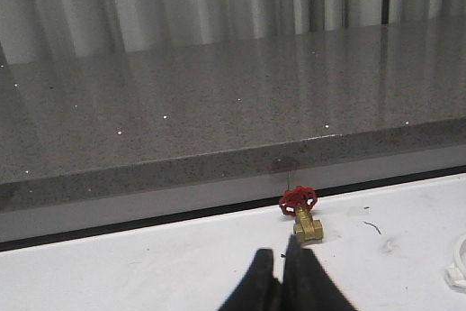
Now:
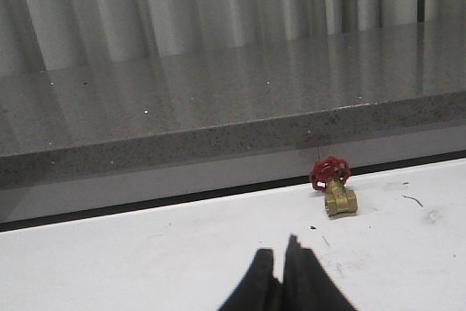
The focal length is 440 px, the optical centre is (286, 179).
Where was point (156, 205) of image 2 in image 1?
[132, 228]
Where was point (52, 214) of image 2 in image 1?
[30, 237]
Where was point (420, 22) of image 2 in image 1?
[384, 25]
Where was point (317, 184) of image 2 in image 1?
[286, 209]
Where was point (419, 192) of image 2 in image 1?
[378, 218]
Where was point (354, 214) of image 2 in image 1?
[320, 241]
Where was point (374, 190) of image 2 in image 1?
[338, 215]
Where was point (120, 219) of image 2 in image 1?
[98, 243]
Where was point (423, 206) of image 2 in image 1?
[381, 234]
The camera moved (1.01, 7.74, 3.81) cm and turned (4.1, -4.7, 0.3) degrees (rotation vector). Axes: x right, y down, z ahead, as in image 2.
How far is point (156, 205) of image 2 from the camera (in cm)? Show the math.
Same point in image 1: (132, 228)
Lens distortion: small
Without the rotation = (132, 228) rotated by (-4.1, 4.7, -0.3) degrees = (170, 259)
Shift in y = 259 − 205 = 54 px
Pixels from centre = 259 − 179 = 80 px
Depth = (focal length × move down − pixels from centre × move ahead) / shift = (440 × 7.74 − 80 × 3.81) / 54 = (3405.6 − 304.8) / 54 = 3100.8 / 54 = 57.4 cm
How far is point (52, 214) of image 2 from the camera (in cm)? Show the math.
Same point in image 1: (30, 237)
Lens distortion: small
Without the rotation = (30, 237) rotated by (-4.1, 4.7, -0.3) degrees = (74, 267)
Shift in y = 267 − 214 = 53 px
Pixels from centre = 267 − 179 = 88 px
Depth = (focal length × move down − pixels from centre × move ahead) / shift = (440 × 7.74 − 88 × 3.81) / 53 = (3405.6 − 335.28) / 53 = 3070.32 / 53 = 57.9 cm
